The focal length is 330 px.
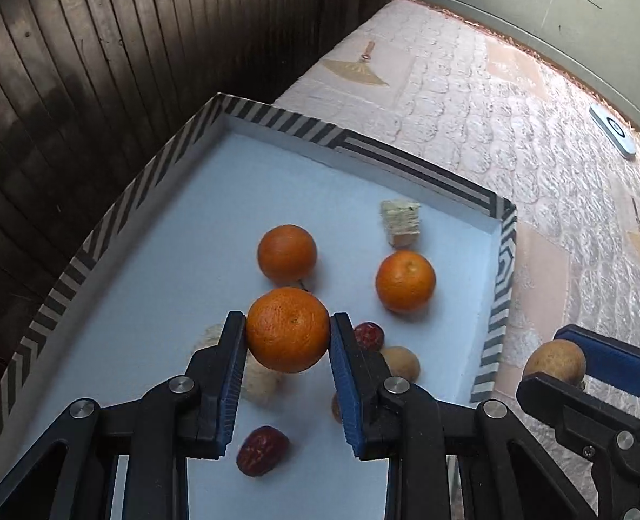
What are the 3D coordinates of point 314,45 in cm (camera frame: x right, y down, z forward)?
(-0.1, -41.0, 54.4)

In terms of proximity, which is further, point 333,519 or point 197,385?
point 333,519

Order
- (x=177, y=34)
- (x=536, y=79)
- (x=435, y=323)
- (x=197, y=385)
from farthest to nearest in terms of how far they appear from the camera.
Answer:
1. (x=536, y=79)
2. (x=177, y=34)
3. (x=435, y=323)
4. (x=197, y=385)

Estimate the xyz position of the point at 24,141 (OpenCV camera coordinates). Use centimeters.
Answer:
(-20.6, -8.3, 15.4)

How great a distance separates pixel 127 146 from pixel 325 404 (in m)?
0.28

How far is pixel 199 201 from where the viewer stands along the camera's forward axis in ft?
0.69

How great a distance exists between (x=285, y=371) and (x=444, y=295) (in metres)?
0.12

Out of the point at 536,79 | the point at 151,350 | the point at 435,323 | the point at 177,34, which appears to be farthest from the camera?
the point at 536,79

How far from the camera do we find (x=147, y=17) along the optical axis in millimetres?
202

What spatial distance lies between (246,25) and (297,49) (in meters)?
0.18

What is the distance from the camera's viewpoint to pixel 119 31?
0.19 meters

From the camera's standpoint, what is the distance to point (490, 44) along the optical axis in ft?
1.30

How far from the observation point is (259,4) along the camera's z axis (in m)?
0.34

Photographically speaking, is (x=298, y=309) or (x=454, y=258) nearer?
(x=298, y=309)

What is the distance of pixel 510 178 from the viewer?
0.26 m

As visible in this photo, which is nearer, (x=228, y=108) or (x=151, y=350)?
(x=151, y=350)

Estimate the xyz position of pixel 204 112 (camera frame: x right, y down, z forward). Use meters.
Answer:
(-0.079, -0.103, 0.206)

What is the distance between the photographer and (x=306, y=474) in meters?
0.15

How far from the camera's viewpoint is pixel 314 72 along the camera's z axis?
29.6 centimetres

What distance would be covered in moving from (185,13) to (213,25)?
5.2cm

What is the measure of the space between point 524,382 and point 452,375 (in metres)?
0.08

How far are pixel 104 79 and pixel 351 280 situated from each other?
24.9 centimetres

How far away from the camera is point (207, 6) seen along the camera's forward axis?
26.1 centimetres
